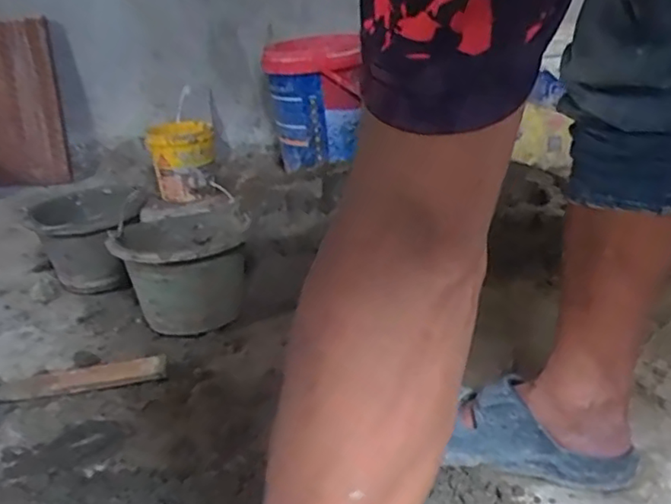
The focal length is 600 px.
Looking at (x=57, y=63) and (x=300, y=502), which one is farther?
(x=57, y=63)

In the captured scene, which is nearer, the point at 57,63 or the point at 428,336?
the point at 428,336

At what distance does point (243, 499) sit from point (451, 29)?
0.519 meters

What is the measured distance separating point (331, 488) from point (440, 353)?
0.076 meters

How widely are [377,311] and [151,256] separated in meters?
0.678

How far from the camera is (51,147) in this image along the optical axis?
2087mm

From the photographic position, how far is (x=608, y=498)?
0.604 metres

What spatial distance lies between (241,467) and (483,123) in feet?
1.742

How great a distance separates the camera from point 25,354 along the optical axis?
2.982ft

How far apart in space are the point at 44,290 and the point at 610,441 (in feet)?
3.257

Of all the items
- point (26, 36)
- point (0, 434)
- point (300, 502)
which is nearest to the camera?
point (300, 502)

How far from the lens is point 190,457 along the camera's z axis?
711 millimetres

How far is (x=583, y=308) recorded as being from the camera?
0.573 metres

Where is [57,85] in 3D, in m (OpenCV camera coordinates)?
(-0.942, -0.563, 2.032)

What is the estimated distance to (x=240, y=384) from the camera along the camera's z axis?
2.779 ft

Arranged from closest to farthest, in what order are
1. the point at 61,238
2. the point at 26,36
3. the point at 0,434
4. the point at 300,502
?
the point at 300,502 → the point at 0,434 → the point at 61,238 → the point at 26,36

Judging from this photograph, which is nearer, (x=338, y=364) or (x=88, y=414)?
(x=338, y=364)

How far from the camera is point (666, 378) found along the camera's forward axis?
777mm

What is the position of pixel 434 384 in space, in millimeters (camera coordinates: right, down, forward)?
(45, 60, 273)

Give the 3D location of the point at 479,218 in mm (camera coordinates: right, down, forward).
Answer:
(63, -15, 262)

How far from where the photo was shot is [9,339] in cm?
98.0

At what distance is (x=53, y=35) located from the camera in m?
1.992

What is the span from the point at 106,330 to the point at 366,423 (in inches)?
33.33
